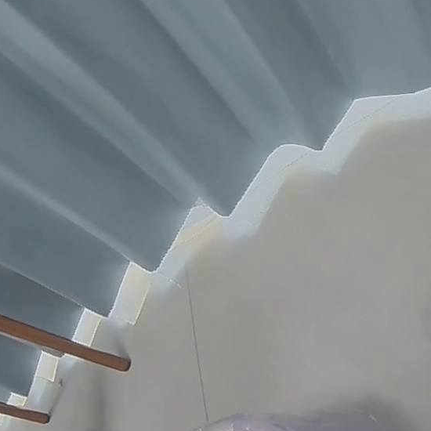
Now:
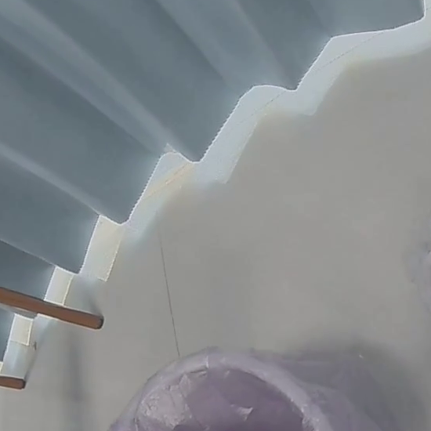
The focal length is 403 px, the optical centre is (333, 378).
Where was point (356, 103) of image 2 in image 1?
[378, 165]
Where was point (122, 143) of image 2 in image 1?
[154, 194]
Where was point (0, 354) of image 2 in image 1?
[26, 389]
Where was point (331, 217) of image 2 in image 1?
[353, 276]
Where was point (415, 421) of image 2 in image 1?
out of view
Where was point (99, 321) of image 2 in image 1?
[126, 364]
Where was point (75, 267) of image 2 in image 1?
[104, 310]
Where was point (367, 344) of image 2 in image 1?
[387, 400]
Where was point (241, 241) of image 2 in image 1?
[267, 296]
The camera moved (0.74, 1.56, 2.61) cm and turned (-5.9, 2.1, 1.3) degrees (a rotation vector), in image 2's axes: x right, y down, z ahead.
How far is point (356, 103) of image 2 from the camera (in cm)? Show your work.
Match in image 1: (378, 165)
Lens distortion: too large to triangulate
Depth: about 58.0 cm
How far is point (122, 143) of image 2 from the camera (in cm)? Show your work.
Match in image 1: (154, 194)
Lens distortion: too large to triangulate
Depth: about 63.9 cm
